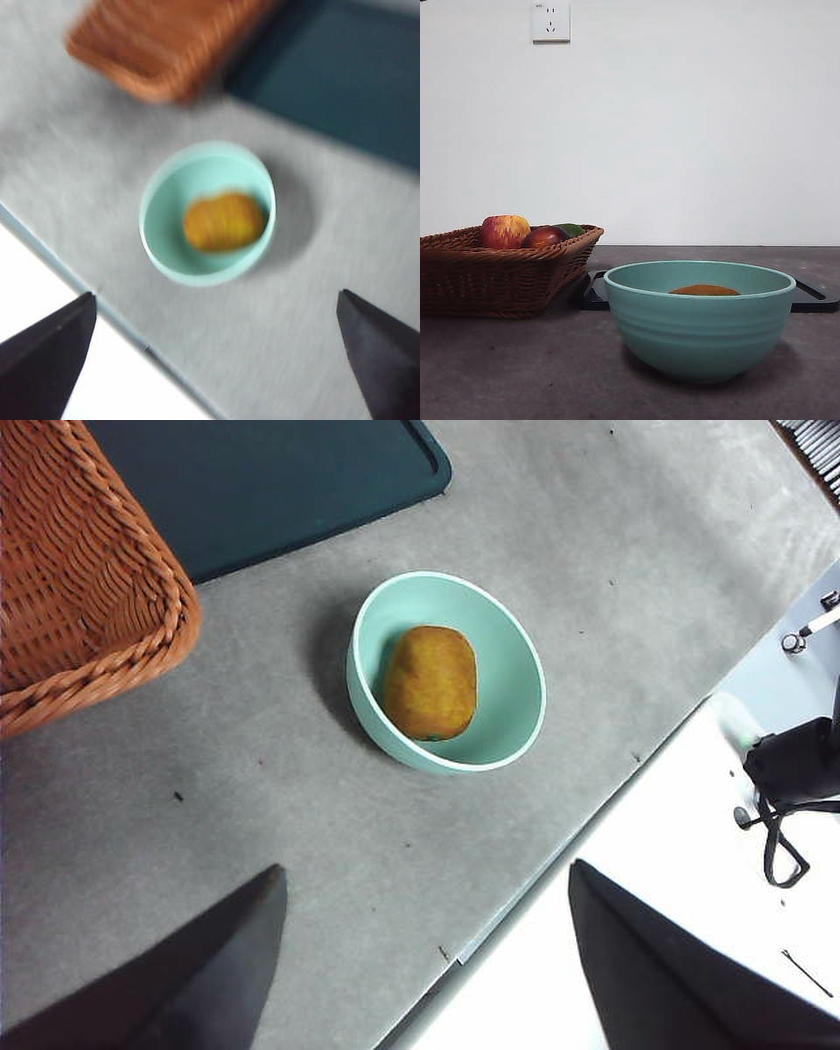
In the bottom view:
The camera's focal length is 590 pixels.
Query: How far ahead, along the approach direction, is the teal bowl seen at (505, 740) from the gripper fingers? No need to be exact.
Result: Something like 22 cm.
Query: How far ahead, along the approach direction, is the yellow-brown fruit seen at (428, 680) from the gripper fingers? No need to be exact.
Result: Something like 21 cm.
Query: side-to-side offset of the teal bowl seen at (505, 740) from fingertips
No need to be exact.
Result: Close to 4 cm right.
